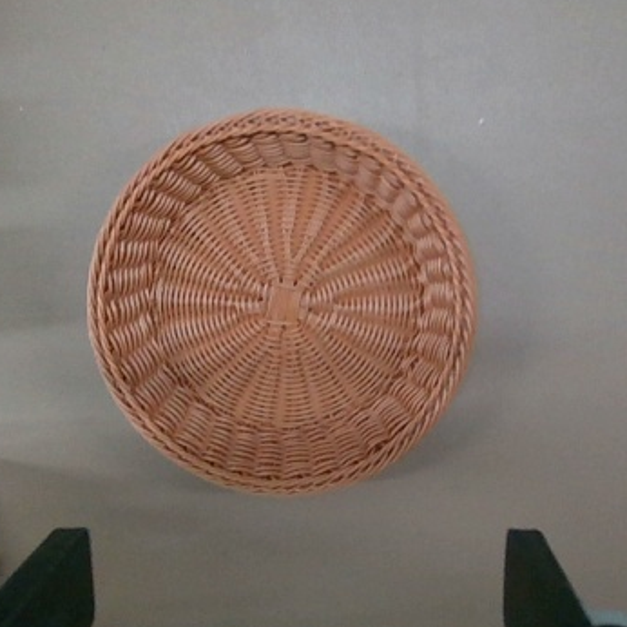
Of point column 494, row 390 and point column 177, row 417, point column 494, row 390 is lower.
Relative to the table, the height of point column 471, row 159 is 0.0cm.
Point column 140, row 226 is 3.5cm above the table.
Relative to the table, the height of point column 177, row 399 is 2.2cm.
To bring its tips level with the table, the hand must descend 42.4cm.
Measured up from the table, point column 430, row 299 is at 2.6cm.
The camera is 57.7cm above the table.
